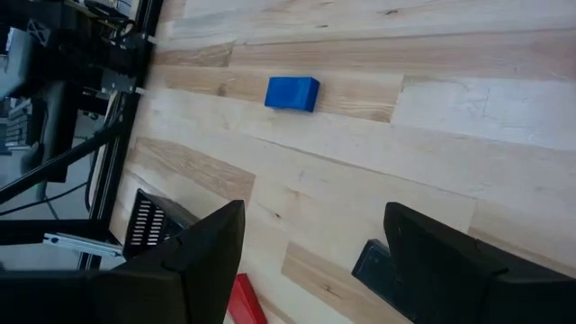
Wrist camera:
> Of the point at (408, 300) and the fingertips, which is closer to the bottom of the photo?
The point at (408, 300).
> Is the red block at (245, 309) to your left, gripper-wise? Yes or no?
Yes.
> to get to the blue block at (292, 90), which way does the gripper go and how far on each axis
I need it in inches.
0.2 to the left / 0.7 up / 9.0 forward
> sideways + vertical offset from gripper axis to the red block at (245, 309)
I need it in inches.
2.3 to the left / 8.1 down
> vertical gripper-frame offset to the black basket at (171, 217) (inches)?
5.4 down
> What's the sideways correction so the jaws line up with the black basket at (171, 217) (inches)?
6.3 to the left
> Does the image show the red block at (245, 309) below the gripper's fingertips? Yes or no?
Yes.
